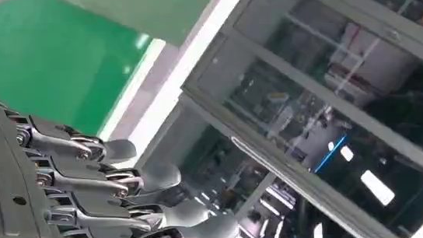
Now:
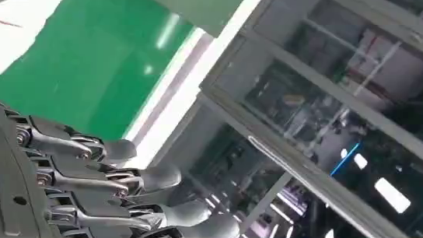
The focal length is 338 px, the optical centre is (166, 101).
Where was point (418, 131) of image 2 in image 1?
[400, 126]
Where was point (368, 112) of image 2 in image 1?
[350, 109]
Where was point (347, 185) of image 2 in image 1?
[330, 183]
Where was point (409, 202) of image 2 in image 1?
[393, 195]
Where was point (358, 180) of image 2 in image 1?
[340, 178]
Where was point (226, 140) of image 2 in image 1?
[213, 139]
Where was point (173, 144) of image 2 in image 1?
[157, 145]
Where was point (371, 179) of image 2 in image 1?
[354, 174]
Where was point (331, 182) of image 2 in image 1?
[315, 180]
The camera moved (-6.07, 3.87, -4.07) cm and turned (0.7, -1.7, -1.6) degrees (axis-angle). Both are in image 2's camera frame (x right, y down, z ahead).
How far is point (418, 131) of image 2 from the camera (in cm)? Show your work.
Match in image 1: (400, 126)
Lens distortion: small
With the camera's turn undone = (400, 126) rotated by (-0.7, 1.7, 1.6) degrees = (415, 138)
Shift in y = 138 - 131 = 7 px, too small to triangulate
Depth ~ 230.3 cm
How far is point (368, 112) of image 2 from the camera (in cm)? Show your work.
Match in image 1: (350, 109)
Lens distortion: small
With the camera's turn undone = (350, 109) rotated by (-0.7, 1.7, 1.6) degrees = (363, 119)
Shift in y = 119 - 112 = 7 px, too small to triangulate
Depth ~ 241.2 cm
